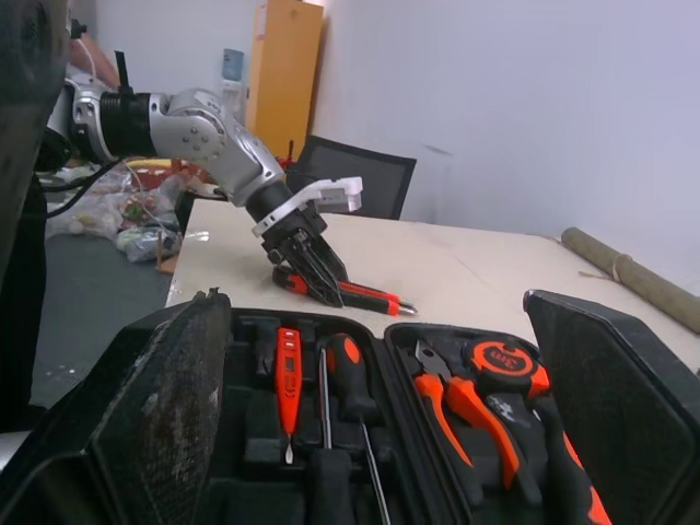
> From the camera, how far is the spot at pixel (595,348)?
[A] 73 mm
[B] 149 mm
[A] 73 mm
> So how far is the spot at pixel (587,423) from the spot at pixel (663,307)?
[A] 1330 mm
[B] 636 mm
[B] 636 mm
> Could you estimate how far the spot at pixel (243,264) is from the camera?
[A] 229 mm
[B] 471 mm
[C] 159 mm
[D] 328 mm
[B] 471 mm
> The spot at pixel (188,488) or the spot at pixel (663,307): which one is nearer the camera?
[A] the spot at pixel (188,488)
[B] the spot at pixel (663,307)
[A] the spot at pixel (188,488)
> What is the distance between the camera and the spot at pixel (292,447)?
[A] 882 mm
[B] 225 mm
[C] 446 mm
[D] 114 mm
[B] 225 mm
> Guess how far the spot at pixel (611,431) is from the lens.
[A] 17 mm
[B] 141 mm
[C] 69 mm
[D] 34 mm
[C] 69 mm
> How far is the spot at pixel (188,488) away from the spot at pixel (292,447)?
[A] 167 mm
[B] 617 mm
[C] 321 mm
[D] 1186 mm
[A] 167 mm
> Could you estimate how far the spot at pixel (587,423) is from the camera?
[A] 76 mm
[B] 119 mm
[A] 76 mm
